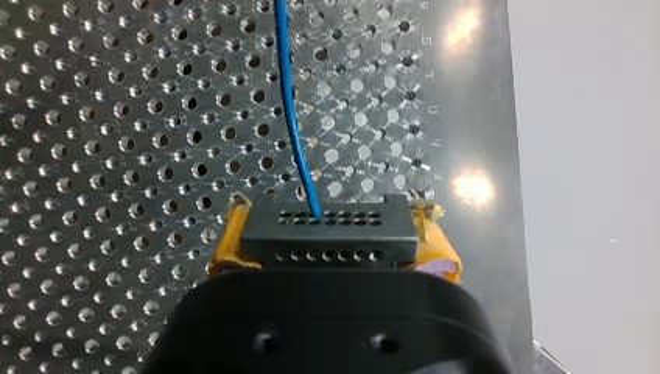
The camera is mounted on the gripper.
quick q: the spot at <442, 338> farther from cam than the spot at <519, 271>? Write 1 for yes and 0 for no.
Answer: 0
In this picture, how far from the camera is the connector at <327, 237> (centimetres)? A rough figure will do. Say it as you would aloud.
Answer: Eleven centimetres.
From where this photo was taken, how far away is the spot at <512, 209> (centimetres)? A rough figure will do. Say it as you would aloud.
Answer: Thirty centimetres.
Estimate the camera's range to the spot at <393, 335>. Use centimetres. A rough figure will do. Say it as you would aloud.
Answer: Seven centimetres.
